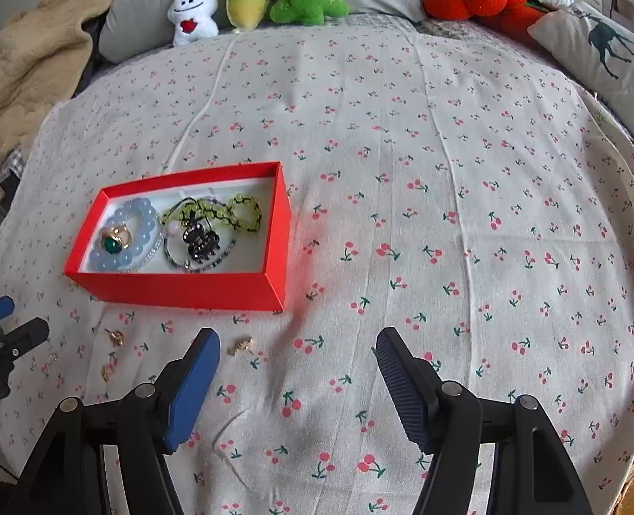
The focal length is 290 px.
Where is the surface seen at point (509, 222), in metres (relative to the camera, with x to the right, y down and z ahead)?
(0.174, -0.031, 0.212)

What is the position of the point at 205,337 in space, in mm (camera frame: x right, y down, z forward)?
(-41, 30, 98)

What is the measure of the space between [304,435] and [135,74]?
612 millimetres

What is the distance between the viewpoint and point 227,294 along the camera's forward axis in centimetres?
17.4

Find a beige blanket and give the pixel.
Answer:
(16, 81)

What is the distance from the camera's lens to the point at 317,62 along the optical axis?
0.332m

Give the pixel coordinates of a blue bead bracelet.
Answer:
(141, 218)

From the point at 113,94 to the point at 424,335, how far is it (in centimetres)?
62.5

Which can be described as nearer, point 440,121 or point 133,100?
point 440,121

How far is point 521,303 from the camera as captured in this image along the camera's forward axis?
0.177 m

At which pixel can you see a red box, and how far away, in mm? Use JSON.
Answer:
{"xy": [179, 292], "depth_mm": 174}

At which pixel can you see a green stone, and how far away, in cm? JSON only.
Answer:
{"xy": [116, 238], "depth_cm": 18.4}

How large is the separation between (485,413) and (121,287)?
228 mm

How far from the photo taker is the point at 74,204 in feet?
0.905

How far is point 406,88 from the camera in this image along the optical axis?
1.036 ft

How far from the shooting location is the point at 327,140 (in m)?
0.269

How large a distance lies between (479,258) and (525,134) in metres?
0.222

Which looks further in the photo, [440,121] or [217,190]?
[440,121]

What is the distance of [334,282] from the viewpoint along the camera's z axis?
7.91 inches

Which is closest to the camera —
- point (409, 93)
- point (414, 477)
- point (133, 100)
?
point (414, 477)

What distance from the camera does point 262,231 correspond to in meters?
0.192

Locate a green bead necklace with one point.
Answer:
(239, 207)
